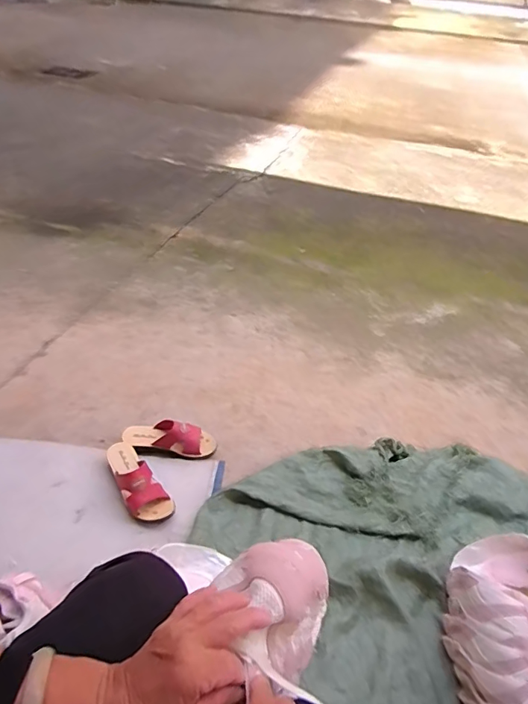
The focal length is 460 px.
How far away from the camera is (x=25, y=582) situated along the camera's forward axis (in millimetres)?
687

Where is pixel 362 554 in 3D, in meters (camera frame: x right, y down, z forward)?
(0.213, 0.437, 0.987)

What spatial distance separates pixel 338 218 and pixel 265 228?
0.43 meters

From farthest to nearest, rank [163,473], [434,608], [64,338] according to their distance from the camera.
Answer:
1. [64,338]
2. [163,473]
3. [434,608]

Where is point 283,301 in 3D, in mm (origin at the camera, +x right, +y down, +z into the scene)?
(73, -192, 1747)

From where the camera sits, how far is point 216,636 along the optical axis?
357 mm

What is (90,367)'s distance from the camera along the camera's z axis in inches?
53.49

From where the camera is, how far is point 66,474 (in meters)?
1.06

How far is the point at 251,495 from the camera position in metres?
1.05

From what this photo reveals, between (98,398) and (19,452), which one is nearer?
(19,452)

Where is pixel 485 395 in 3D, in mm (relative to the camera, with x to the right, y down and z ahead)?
(720, 142, 1484)

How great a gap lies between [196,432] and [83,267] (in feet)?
3.31

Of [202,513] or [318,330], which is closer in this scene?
[202,513]

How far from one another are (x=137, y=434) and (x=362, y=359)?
76.8 cm

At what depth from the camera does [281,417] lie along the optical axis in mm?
1285

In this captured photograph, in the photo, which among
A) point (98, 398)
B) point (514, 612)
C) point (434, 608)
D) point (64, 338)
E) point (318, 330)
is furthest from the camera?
point (318, 330)

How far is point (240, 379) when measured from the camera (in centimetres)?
139.3

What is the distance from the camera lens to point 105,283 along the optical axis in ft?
5.70

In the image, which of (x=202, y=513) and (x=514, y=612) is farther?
(x=202, y=513)

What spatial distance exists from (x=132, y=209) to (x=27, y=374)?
1264 millimetres

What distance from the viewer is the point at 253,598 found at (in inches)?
16.32

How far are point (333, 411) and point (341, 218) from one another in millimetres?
1410

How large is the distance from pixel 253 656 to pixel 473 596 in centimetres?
62.9
